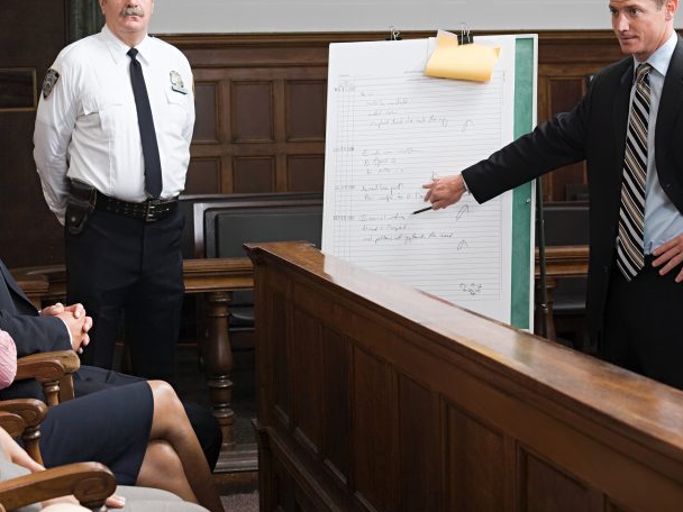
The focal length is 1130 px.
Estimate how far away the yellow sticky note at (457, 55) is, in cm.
347.7
